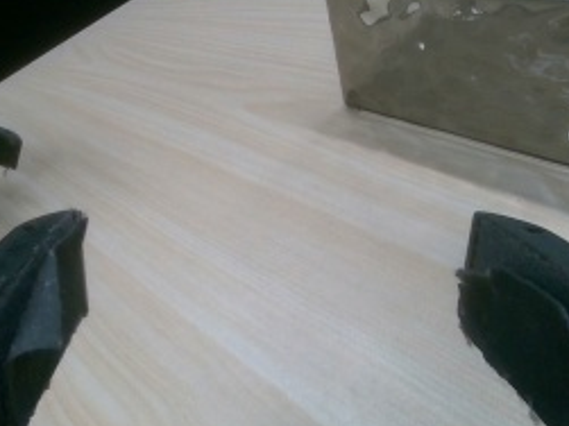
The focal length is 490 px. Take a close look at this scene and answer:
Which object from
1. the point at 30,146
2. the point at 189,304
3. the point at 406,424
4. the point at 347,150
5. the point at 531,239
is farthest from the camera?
the point at 30,146

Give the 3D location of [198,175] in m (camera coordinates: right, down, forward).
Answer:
(-0.051, -0.022, 0.283)

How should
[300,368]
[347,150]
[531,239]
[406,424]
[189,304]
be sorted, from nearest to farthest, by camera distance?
[531,239]
[406,424]
[300,368]
[189,304]
[347,150]

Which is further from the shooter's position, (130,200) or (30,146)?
(30,146)

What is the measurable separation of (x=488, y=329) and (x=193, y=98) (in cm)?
29.1

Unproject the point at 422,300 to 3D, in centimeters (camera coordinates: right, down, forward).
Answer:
(5.3, 3.4, 19.9)

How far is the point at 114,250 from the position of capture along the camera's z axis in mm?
254

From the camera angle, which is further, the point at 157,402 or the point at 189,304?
the point at 189,304

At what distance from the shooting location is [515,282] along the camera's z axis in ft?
0.278

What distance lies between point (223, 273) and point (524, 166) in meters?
0.145

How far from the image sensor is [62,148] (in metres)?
0.339

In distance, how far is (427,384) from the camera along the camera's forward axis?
0.176 metres

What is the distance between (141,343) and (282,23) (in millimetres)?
288

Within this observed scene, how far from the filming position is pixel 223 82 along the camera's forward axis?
1.153 feet

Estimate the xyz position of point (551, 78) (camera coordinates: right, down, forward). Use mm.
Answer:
(102, -52, 202)

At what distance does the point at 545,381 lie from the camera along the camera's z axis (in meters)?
0.080

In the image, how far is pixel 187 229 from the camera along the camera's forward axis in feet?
0.832

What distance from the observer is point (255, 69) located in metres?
0.355

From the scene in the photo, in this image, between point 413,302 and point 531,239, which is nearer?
point 531,239

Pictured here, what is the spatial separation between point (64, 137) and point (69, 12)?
75.5cm

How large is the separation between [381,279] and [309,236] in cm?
4.1

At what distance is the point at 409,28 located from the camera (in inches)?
8.95

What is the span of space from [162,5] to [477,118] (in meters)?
0.372
